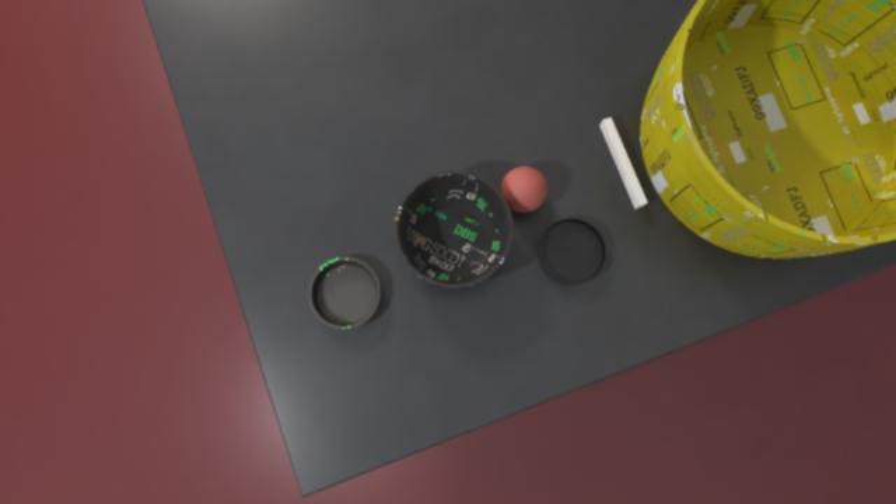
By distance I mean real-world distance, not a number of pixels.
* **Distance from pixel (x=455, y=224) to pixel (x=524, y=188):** 3.1 in
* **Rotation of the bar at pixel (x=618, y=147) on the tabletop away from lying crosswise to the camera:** 70 deg
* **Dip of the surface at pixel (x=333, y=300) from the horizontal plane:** 0 deg
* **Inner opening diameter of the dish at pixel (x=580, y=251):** 2.4 in
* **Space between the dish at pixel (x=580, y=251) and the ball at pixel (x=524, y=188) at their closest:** 0.8 in
